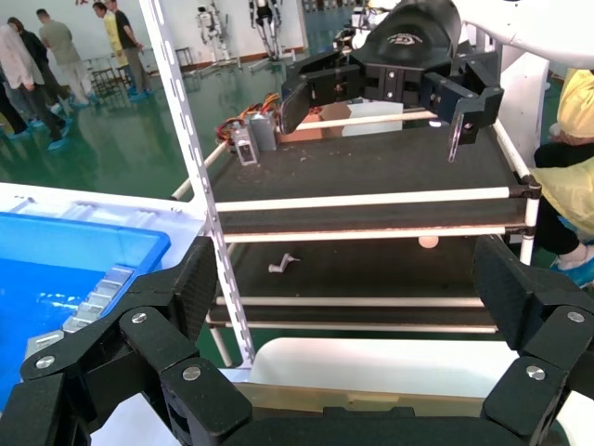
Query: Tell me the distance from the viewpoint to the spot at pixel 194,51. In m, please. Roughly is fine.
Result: 5.64
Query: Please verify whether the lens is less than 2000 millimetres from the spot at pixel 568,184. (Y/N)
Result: Y
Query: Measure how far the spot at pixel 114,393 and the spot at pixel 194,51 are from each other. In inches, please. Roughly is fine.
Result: 243
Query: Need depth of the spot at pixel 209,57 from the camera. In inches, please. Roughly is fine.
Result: 224
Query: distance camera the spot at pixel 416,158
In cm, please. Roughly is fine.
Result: 145
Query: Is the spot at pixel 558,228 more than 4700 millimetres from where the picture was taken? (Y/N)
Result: N
